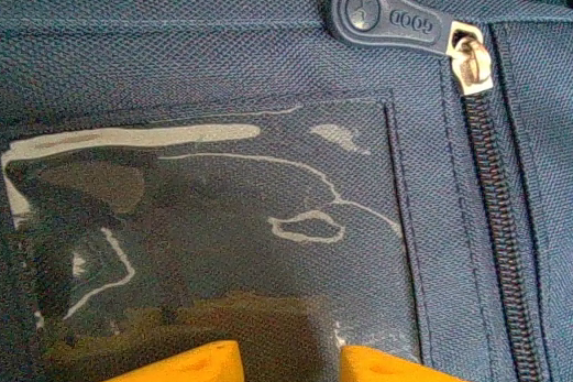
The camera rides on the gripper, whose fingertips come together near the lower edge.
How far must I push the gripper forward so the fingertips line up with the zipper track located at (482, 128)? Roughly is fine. About 6 cm
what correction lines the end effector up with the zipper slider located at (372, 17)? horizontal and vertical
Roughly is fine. Right: 2 cm; up: 7 cm
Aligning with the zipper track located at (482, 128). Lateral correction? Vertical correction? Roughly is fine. Right: 6 cm; up: 4 cm
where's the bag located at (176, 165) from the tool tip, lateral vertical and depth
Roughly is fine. Left: 3 cm; up: 3 cm; forward: 3 cm
